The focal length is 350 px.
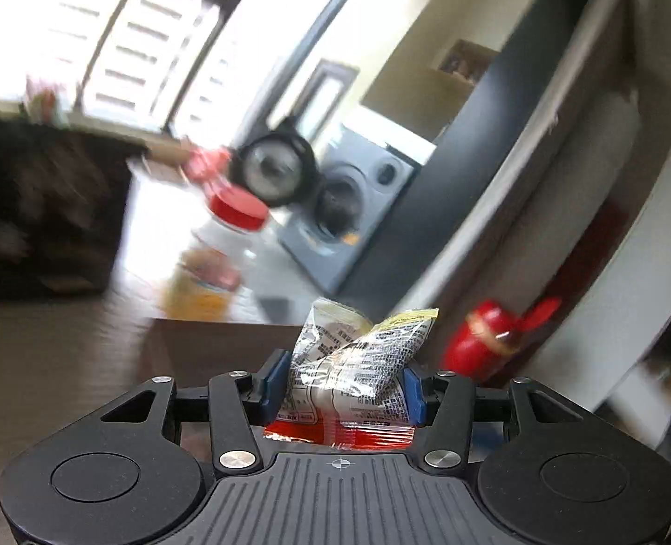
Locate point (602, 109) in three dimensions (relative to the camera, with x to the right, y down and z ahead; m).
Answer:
(1.377, -0.849, 1.259)

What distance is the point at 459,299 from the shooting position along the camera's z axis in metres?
1.642

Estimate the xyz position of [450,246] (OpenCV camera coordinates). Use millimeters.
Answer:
(478, -109, 1406)

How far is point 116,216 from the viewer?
0.272m

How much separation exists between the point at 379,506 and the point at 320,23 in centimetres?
276.7

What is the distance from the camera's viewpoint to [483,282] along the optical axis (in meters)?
1.596

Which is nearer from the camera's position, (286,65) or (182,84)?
(182,84)

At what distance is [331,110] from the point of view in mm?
2060

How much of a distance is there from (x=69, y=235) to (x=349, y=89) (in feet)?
6.852

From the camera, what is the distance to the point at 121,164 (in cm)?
25.7

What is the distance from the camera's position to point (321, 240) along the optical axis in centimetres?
193.5

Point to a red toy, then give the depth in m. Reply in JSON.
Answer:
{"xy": [488, 339], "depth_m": 1.265}

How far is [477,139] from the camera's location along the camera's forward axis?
1395 mm

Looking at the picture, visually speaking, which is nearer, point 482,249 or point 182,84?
point 482,249

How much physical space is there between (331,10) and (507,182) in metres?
1.903

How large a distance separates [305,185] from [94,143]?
1786mm

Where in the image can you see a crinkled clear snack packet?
[351,363]

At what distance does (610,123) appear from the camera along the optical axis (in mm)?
1258

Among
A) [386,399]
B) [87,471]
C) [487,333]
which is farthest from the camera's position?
[487,333]
